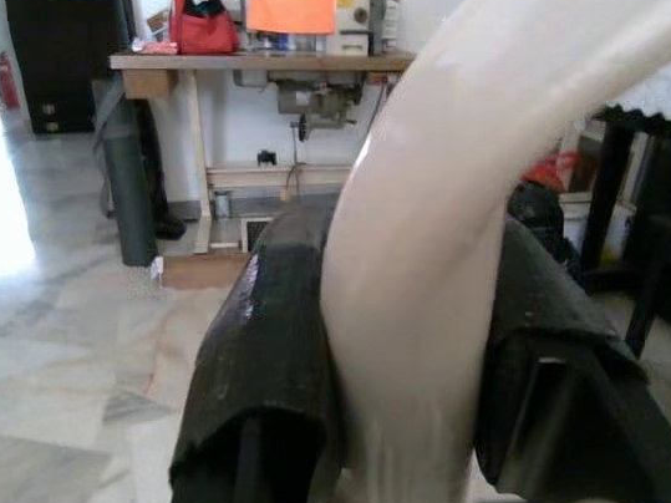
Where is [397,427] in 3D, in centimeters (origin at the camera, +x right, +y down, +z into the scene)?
(0.8, 2.3, 6.6)

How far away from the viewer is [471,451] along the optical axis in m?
0.074

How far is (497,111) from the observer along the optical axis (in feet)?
0.218

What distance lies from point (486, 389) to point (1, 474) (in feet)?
3.914

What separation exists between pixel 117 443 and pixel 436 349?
1.151m

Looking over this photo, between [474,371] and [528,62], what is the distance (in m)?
0.040

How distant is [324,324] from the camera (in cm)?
6.4

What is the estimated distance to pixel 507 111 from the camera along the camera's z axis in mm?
66

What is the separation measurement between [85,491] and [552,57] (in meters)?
1.120

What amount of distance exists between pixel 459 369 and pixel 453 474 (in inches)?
0.78

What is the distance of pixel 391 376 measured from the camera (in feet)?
0.201

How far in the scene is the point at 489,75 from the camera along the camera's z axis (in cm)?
6.7

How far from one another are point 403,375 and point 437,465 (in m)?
0.018

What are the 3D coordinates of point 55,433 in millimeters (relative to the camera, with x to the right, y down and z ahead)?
(-587, 381, 1059)

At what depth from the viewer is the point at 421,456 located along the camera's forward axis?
0.225ft

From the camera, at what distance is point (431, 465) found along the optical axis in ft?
0.229

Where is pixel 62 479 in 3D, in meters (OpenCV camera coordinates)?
(-0.520, 0.435, 0.968)

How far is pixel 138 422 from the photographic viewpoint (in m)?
1.093
